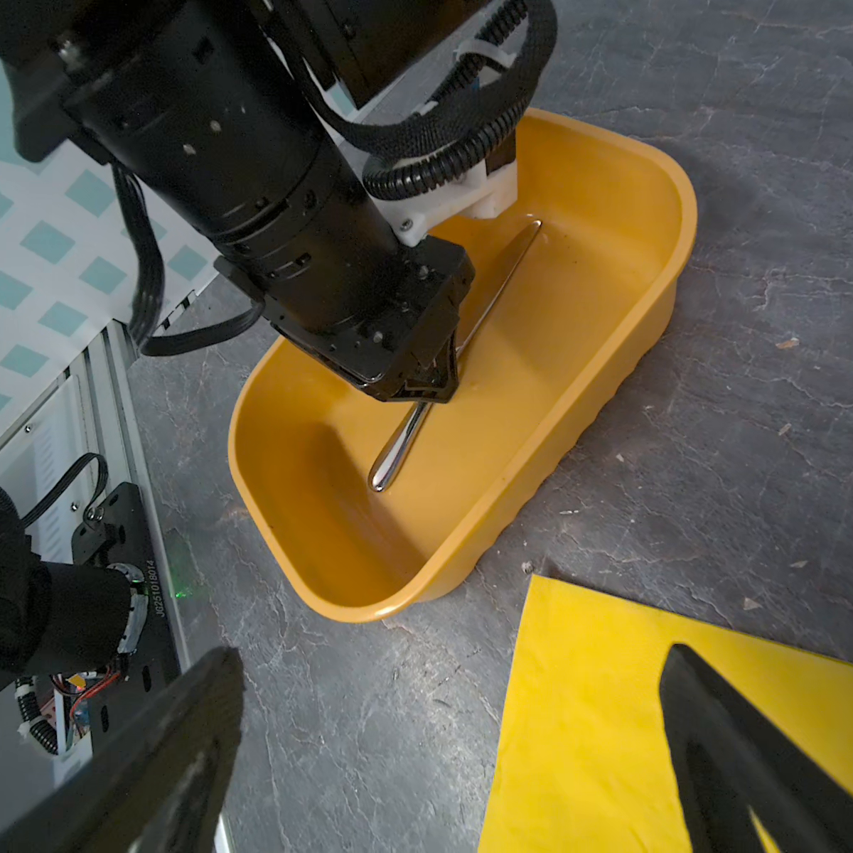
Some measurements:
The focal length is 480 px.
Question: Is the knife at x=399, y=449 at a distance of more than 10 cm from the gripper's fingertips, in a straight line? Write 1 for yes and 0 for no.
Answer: 1

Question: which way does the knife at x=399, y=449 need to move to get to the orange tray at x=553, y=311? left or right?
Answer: Right.

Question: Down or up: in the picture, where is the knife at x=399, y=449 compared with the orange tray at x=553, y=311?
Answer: Down.

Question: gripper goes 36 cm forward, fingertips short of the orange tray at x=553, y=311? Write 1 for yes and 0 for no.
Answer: 0

